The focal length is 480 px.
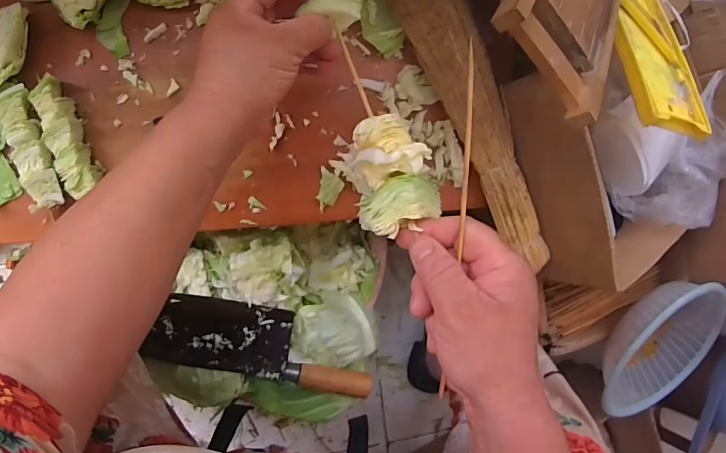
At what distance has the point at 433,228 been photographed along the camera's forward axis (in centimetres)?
29.6

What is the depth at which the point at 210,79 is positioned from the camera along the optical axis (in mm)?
275

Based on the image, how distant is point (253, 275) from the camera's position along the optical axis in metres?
0.51

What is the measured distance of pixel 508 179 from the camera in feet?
1.50

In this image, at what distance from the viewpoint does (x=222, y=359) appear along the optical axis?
0.51m

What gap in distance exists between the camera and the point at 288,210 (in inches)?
18.42

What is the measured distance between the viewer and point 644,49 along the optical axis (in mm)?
412

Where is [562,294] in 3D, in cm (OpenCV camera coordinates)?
(27.7, 9.5, 61.1)

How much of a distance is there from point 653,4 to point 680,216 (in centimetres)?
25.1

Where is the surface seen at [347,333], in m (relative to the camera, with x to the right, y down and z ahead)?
(-0.017, 0.127, 0.552)

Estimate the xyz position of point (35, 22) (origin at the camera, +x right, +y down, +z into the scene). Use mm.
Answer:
(-359, -226, 399)

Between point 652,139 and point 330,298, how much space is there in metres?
0.43

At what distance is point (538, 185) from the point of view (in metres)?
0.49

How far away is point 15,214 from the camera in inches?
16.74
